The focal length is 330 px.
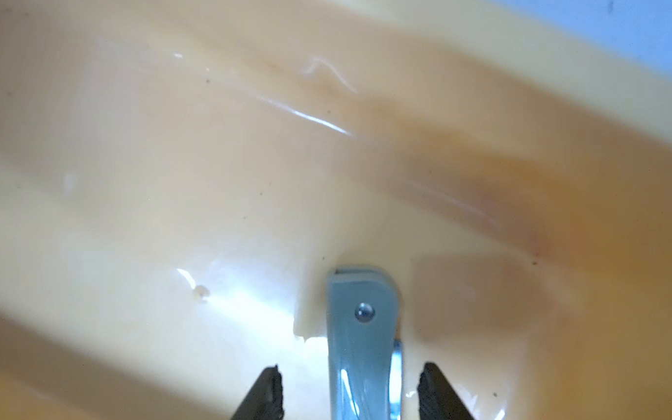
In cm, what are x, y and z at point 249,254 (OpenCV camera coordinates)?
(-2.8, 1.3, 11.0)

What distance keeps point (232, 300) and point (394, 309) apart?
2.16 inches

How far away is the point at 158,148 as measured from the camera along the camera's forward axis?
0.11 meters

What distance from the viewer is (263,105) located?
10.0 centimetres

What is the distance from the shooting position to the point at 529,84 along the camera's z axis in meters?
0.09

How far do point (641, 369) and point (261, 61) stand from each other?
0.15 metres

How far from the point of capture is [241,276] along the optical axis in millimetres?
112

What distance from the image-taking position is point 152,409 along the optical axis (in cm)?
12.9

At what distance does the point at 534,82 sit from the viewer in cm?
9.0

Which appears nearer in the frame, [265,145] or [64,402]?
[265,145]

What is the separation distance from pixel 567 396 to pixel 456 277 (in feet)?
0.18

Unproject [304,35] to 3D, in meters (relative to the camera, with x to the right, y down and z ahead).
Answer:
(-0.009, -0.047, 0.095)

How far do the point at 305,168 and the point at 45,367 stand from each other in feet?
0.41

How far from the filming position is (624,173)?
0.09 m

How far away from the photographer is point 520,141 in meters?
0.09

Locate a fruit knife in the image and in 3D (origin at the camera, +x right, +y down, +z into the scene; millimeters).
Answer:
[361,369], at (8, 44, 99)

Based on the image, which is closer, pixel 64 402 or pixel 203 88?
pixel 203 88
